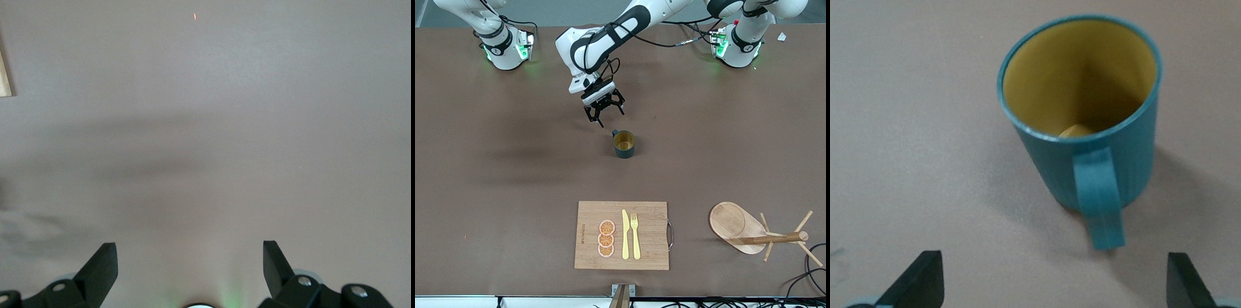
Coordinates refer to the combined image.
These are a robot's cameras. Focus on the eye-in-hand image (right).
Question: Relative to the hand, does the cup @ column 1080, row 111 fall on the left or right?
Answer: right

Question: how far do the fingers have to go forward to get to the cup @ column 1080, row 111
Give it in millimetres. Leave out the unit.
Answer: 108

